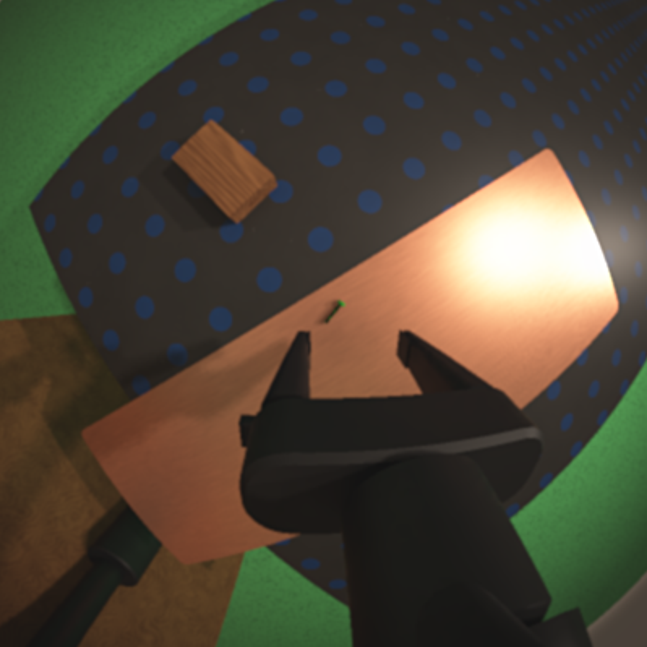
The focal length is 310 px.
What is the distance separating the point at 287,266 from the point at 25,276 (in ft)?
4.471

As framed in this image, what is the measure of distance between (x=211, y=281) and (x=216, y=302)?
20 millimetres

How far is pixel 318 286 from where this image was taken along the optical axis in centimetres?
27.2

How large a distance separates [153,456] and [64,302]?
3.345 feet

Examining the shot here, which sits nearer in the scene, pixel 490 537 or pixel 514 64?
pixel 490 537

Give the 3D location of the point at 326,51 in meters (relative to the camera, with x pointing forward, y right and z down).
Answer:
(0.247, 0.012, -0.290)

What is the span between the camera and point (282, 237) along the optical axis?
0.876 feet

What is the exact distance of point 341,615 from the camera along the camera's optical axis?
3.488ft

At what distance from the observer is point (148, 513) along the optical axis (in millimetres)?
294

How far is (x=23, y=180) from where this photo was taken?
0.831 m

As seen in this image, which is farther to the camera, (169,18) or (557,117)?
(169,18)

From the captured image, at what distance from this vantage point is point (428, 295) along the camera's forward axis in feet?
0.901

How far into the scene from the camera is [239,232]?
266 millimetres

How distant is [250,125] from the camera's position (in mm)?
255

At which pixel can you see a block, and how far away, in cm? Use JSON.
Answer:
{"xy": [226, 171], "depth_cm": 23.3}

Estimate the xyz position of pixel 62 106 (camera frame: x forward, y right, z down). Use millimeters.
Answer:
(801, -1160, -959)

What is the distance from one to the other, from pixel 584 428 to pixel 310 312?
1.266ft
